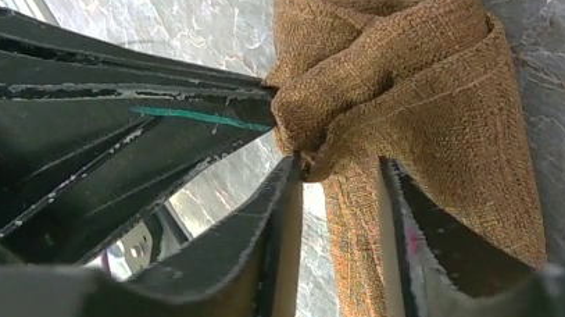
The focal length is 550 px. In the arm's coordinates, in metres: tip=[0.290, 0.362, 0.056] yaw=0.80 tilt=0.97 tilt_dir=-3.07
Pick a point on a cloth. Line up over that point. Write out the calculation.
Cloth: at (394, 71)
Where the gripper would land: (362, 161)
Gap right in the image: about 0.010 m
Gap up in the image: about 0.027 m
Image right, in the arm's axes = (cos(yaw), sin(yaw)) = (cos(0.80), sin(0.80)) = (0.697, 0.717)
Image up, in the arm's axes = (-sin(yaw), cos(yaw)) = (-0.717, 0.697)
Move = gap right * image right + gap up * image up = 0.010 * (0.697, 0.717) + 0.027 * (-0.717, 0.697) = (-0.012, 0.026) m
Goal = tip + move = (0.290, 0.362) + (-0.012, 0.026) = (0.278, 0.388) m
Distance to move = sqrt((-0.012)^2 + 0.026^2) = 0.029 m
Lined up to begin with (within 0.02 m)? 0.029 >= 0.02, so no
